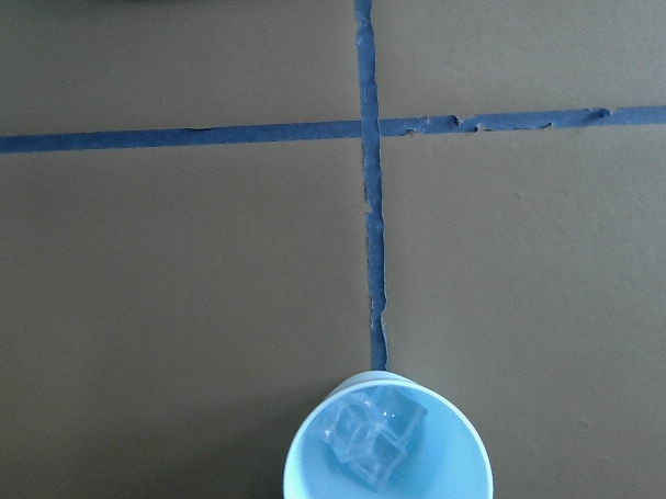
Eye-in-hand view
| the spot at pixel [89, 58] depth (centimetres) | 28.9 |
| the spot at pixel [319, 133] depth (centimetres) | 28.2 |
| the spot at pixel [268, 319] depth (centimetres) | 27.7 |
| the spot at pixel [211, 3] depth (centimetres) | 28.9 |
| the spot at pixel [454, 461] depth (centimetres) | 23.3 |
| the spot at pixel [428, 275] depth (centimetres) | 27.5 |
